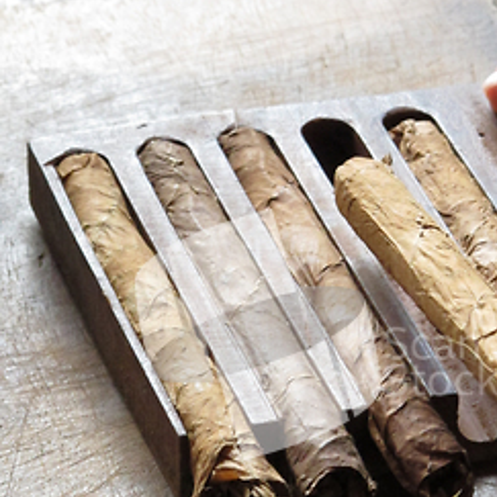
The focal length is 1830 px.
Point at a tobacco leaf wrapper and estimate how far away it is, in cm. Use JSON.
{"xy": [185, 375], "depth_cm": 45.1}
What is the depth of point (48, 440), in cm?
46.4
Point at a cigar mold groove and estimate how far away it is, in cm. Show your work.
Pixel: (334, 144)
Edges: (303, 127), (371, 156)
Size in pixels = sqrt((371 - 303)^2 + (156 - 127)^2) = 74 px
True size ≈ 2.2 cm
Depth = focal length * true size / size in pixels = 1830 * 2.2 / 74 = 54.4 cm
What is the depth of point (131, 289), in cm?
47.2
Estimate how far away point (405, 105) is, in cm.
54.1
